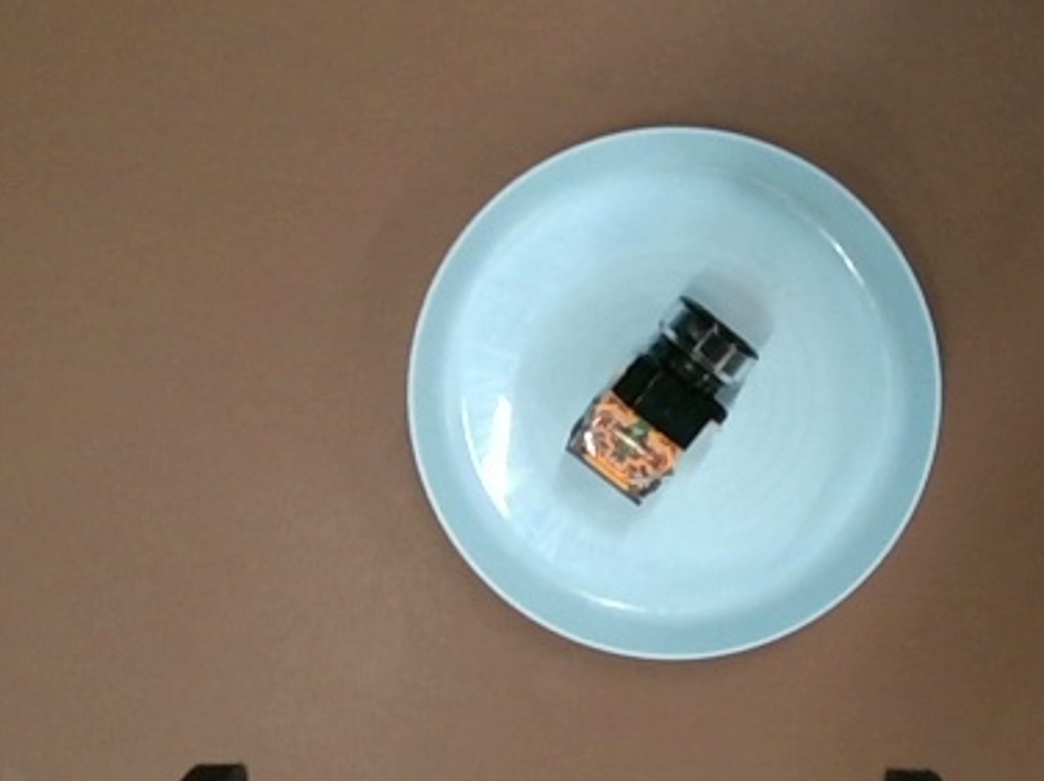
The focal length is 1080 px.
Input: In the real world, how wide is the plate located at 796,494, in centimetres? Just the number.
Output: 18.7
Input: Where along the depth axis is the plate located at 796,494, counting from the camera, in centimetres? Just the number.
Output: 39.3
